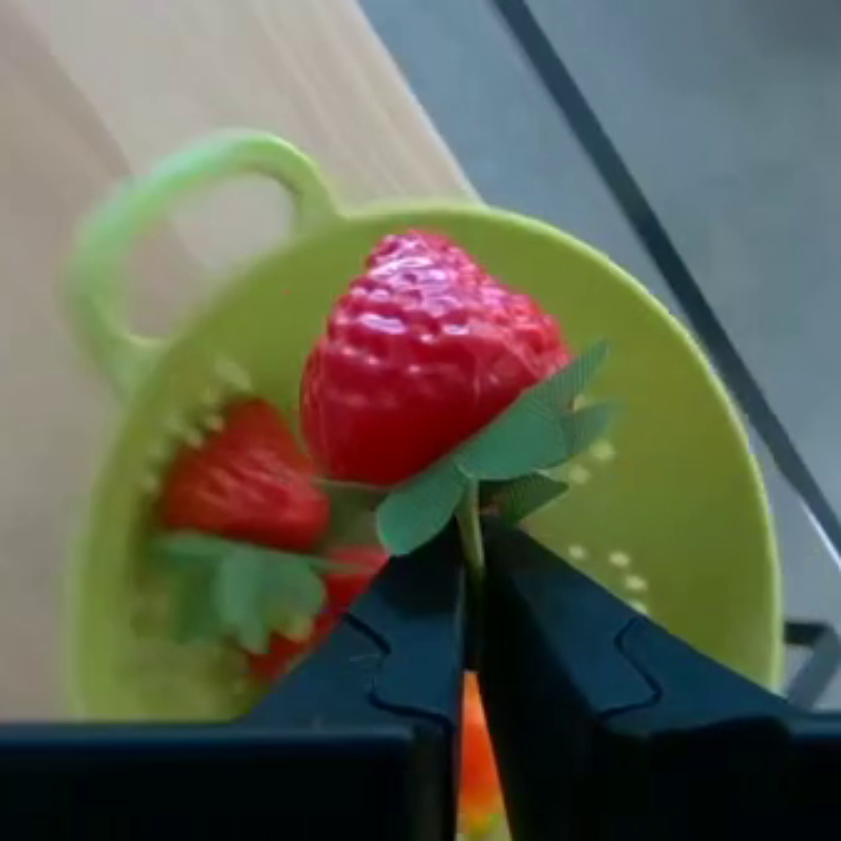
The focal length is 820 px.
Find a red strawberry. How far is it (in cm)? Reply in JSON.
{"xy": [440, 340], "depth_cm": 10.1}
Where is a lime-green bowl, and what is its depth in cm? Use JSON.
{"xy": [662, 522], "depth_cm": 20.3}
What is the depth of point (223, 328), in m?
0.149
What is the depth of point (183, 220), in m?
0.208
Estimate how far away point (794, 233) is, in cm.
191.8
